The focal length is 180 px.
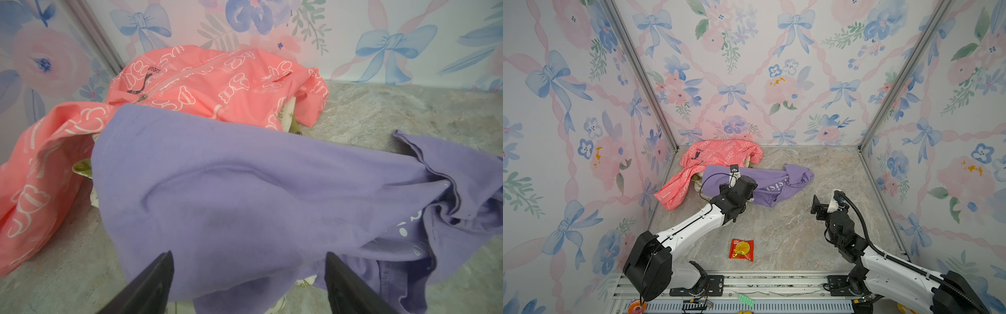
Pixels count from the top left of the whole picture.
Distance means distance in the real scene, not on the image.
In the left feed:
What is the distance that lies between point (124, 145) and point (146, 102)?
0.375 ft

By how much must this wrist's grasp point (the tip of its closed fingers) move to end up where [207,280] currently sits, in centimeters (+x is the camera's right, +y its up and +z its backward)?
(-2.9, -3.0, -3.4)

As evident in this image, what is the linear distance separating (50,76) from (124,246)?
17.18 inches

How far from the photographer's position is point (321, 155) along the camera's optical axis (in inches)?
8.55

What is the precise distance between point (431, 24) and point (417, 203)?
35.5 cm

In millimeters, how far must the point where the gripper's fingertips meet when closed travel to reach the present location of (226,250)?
42

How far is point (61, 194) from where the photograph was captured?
0.781 ft

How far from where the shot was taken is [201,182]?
0.504 feet

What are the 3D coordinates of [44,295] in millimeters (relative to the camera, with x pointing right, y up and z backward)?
(-274, -169, -235)

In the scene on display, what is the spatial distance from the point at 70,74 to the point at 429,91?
0.827 meters

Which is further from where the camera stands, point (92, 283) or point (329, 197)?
point (92, 283)

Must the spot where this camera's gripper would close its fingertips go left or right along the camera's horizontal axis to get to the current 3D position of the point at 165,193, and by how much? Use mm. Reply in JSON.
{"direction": "left", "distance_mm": 72}

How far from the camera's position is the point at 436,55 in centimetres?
38.6

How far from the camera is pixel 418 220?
0.816 ft

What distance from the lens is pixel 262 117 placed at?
25.6 cm

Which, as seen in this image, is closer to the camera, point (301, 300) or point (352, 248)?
point (352, 248)

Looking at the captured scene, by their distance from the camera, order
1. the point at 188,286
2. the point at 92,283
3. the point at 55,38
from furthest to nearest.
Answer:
the point at 55,38, the point at 92,283, the point at 188,286

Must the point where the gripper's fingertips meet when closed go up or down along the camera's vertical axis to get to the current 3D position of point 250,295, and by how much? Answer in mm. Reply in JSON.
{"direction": "down", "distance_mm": 50}

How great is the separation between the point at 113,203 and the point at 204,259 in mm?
103

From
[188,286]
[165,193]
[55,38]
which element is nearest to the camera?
[188,286]

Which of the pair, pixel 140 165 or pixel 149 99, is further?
pixel 149 99

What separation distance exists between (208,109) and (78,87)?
387 mm

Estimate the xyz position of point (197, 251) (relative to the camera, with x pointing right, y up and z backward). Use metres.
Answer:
(-0.039, -0.065, -0.135)

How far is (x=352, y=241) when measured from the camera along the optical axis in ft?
0.560

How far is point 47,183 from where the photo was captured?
193mm

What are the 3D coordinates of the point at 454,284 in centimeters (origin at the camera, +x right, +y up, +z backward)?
(27.5, -15.3, -23.3)

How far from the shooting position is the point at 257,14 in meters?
0.372
